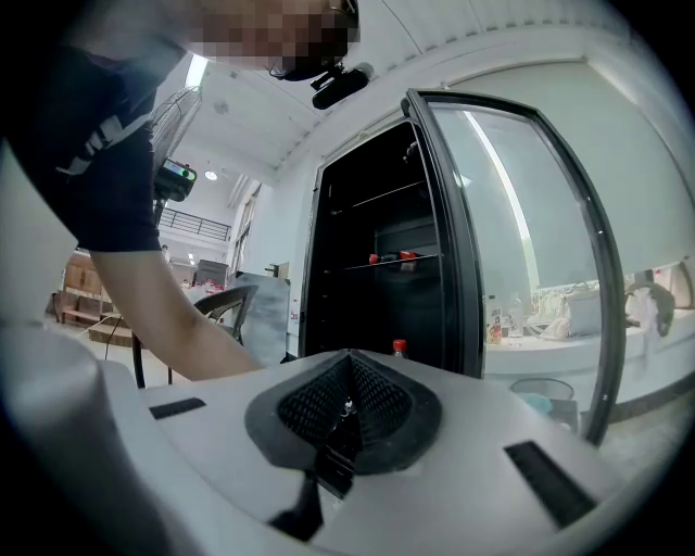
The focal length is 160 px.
Find the distance between the spot at (301, 129) and the camera. Round it. -> 1.9 m.
Find the distance between the spot at (297, 317) and the camera. Round it. -> 1.5 m.
Find the distance between the spot at (256, 177) and the camera. Round it. -> 2.5 m.
Find the distance between the spot at (323, 149) and the camera. Round it. -> 2.0 m.
